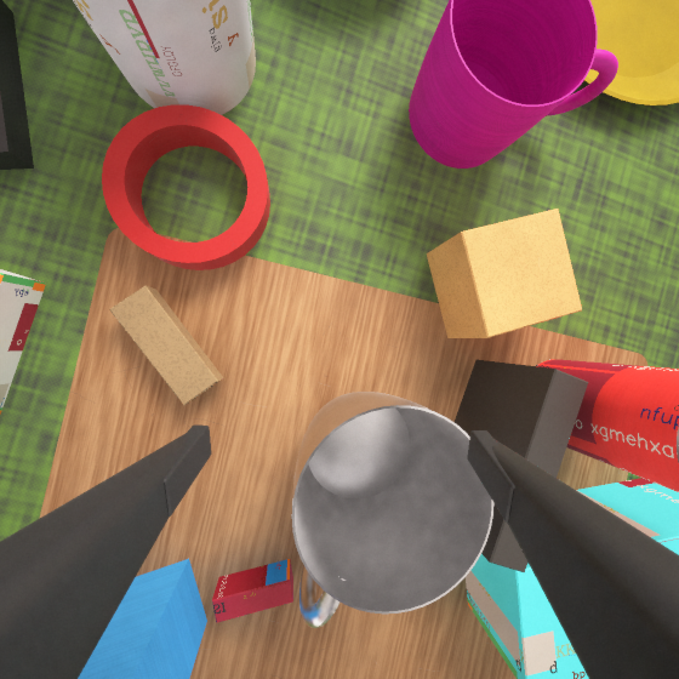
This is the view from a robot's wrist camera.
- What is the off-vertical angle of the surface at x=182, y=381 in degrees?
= 90
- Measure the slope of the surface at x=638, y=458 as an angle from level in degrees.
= 89
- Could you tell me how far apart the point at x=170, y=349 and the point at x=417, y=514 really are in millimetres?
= 195
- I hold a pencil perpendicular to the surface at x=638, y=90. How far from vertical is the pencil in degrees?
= 22
